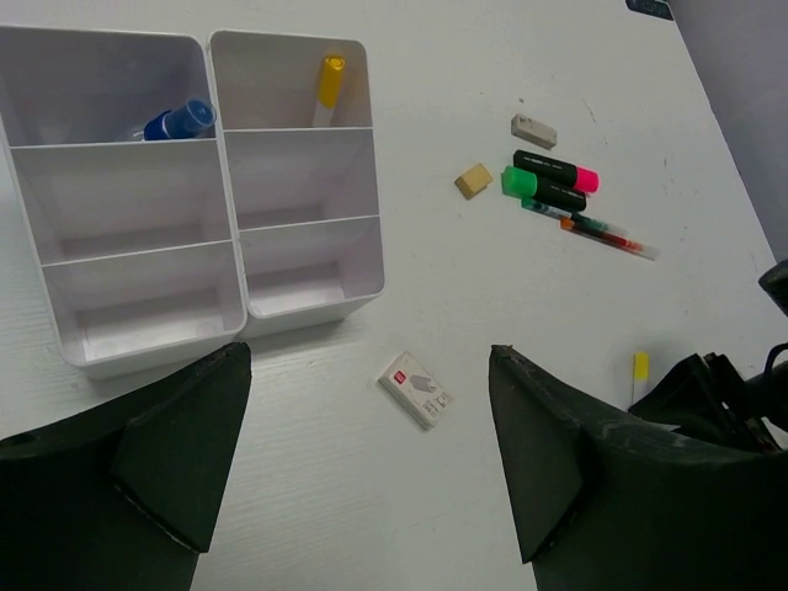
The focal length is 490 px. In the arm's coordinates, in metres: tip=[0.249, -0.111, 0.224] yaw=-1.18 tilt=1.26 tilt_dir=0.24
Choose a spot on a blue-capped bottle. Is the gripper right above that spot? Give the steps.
Blue-capped bottle: at (187, 122)
Going straight down, the gripper lands at: (245, 419)
Error right in the image ≈ -0.064 m
Error up in the image ≈ 0.134 m
Image right, in the arm's axes = (cos(yaw), sin(yaw)) = (cos(-1.18), sin(-1.18)) = (0.381, -0.925)
Image up, in the arm's axes = (-sin(yaw), cos(yaw)) = (0.925, 0.381)
Move = error right × image right + error up × image up = -0.064 × (0.381, -0.925) + 0.134 × (0.925, 0.381) = (0.100, 0.110) m
Target = tip + move = (0.249, -0.111) + (0.100, 0.110) = (0.349, -0.001) m
Distance to move = √(0.100² + 0.110²) = 0.149 m
Lined up (within 0.02 m)? 0.149 ≥ 0.02, so no
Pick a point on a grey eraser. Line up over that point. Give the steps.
Grey eraser: at (526, 128)
Going straight down, the gripper lands at: (245, 419)
Error right in the image ≈ 0.261 m
Error up in the image ≈ 0.315 m
Image right, in the arm's axes = (cos(yaw), sin(yaw)) = (cos(-1.18), sin(-1.18)) = (0.381, -0.925)
Image up, in the arm's axes = (-sin(yaw), cos(yaw)) = (0.925, 0.381)
Move = error right × image right + error up × image up = 0.261 × (0.381, -0.925) + 0.315 × (0.925, 0.381) = (0.391, -0.121) m
Target = tip + move = (0.249, -0.111) + (0.391, -0.121) = (0.640, -0.232) m
Distance to move = √(0.391² + (-0.121)²) = 0.409 m
Already lined up (within 0.02 m)? 0.409 ≥ 0.02, so no
